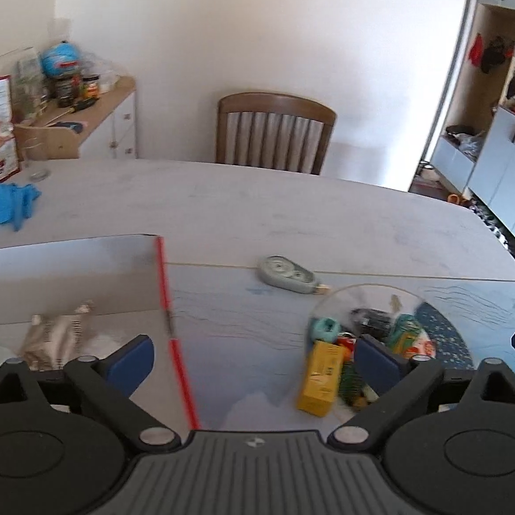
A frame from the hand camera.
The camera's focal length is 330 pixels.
Prompt: Is the strip of image to the left of the red-and-white cardboard box at column 50, row 270 wider than the strip to its right?
Response: no

Prompt: With x set to the grey tape dispenser's center column, would img[:, x:] contain the foil packet at column 57, row 341's center?
Response: no

Prompt: Tracing a straight line with your finger from the grey tape dispenser toward the foil packet at column 57, row 341, do you move left or right?
Response: left

Prompt: Which image direction, right or left, takes a centred tool toward the red-and-white cardboard box at column 50, row 270?
Response: left

